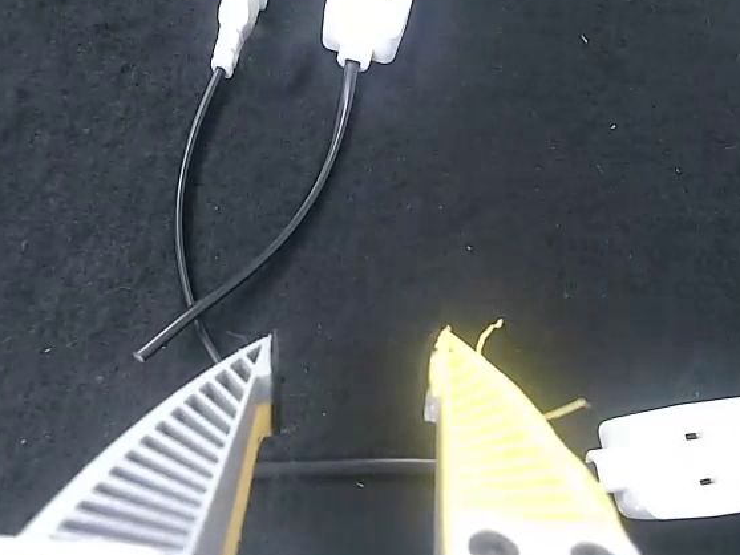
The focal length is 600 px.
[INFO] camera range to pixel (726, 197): 9 inches
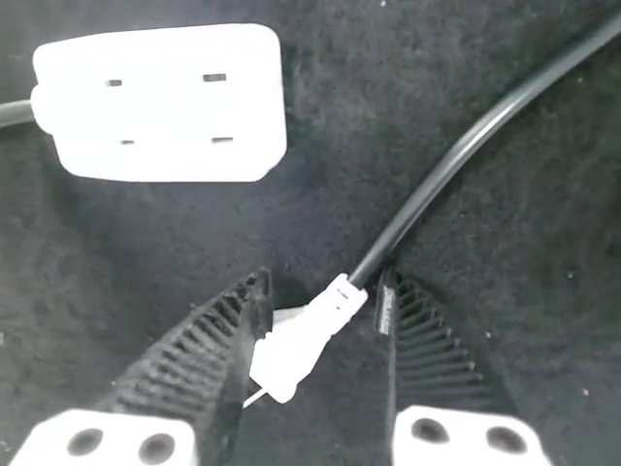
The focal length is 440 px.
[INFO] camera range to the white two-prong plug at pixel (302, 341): 5 inches
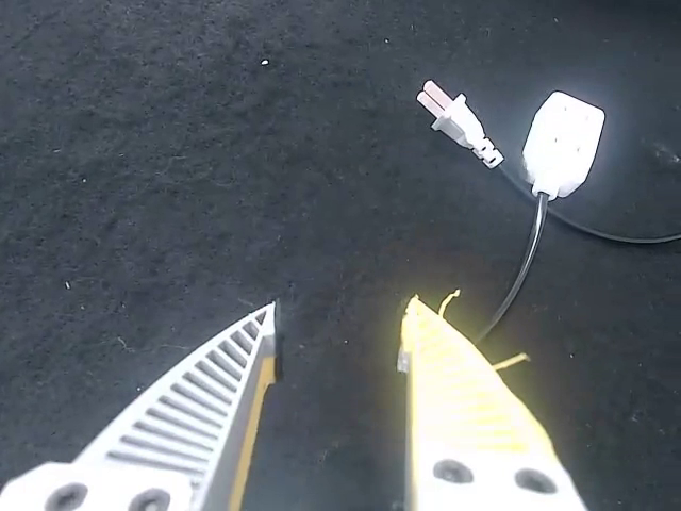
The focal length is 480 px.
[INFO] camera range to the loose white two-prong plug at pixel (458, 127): 10 inches
